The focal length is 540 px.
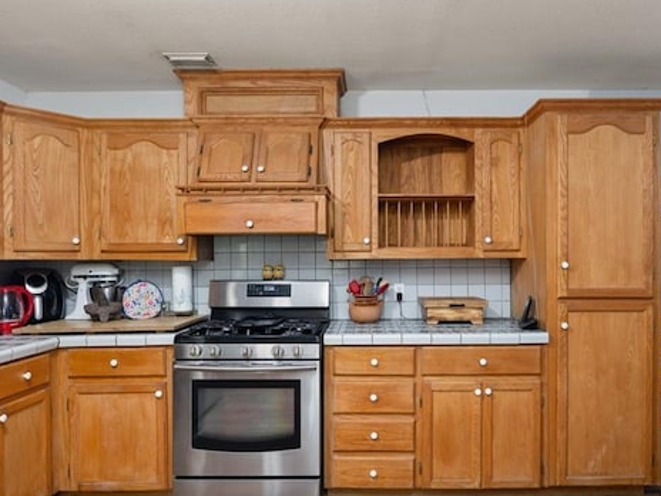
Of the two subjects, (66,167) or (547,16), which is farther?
(66,167)

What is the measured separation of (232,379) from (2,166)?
162 centimetres

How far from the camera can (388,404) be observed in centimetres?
276

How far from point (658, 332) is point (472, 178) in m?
1.31

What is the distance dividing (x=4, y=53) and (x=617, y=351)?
3.59m

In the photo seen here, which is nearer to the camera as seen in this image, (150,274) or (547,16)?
(547,16)

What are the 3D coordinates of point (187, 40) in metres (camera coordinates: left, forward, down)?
(0.72, 2.84, -1.05)

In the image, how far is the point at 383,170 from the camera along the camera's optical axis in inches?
135

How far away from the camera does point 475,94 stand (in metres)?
3.42

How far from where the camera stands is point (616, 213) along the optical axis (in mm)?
2668

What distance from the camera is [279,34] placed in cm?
274

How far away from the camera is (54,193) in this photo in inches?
123

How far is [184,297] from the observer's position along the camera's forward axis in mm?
3390

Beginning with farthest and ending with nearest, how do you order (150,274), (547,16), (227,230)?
1. (150,274)
2. (227,230)
3. (547,16)

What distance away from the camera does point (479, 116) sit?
11.1 ft

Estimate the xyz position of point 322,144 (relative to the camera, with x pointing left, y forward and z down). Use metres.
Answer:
(0.04, 3.20, -0.60)

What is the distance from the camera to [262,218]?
296cm

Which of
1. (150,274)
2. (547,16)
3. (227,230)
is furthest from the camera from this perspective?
(150,274)

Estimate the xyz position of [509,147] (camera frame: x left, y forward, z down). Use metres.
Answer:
(-1.05, 3.10, -0.59)

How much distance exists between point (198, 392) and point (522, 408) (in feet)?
5.46

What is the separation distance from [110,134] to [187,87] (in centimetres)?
51

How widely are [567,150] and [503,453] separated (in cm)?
160

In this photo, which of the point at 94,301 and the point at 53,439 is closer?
the point at 53,439
